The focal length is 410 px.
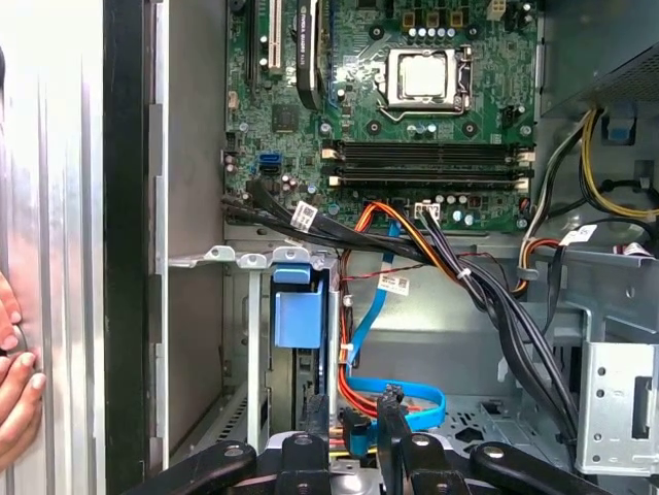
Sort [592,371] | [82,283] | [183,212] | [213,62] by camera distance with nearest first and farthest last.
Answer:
[592,371] → [183,212] → [213,62] → [82,283]

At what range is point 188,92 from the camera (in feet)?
0.867

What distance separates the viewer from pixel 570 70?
0.281 metres

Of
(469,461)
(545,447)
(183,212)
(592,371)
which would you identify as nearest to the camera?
(469,461)

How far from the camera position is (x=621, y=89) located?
261mm

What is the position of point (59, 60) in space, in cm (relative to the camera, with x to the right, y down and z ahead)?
(-23.4, -16.8, 35.1)

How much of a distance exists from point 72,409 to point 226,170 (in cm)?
26.1

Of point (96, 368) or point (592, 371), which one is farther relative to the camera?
point (96, 368)

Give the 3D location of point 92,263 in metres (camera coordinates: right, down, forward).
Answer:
(-0.210, 0.009, 0.360)

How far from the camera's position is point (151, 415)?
0.611 feet

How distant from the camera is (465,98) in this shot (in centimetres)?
31.5

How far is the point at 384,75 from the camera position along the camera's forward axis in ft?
1.049

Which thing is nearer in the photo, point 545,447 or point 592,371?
point 592,371

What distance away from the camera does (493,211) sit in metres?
0.322

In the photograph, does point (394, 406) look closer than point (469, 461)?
No

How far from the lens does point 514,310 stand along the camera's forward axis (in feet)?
0.839

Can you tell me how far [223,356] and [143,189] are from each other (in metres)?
0.205

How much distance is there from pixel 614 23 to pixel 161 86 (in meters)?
0.252

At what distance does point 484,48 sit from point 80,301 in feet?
1.317

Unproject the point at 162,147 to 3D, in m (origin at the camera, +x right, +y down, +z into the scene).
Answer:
(-0.074, -0.047, 0.181)

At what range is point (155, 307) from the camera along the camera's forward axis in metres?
0.184

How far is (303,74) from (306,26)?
0.030 m

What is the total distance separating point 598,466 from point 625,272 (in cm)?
9.5
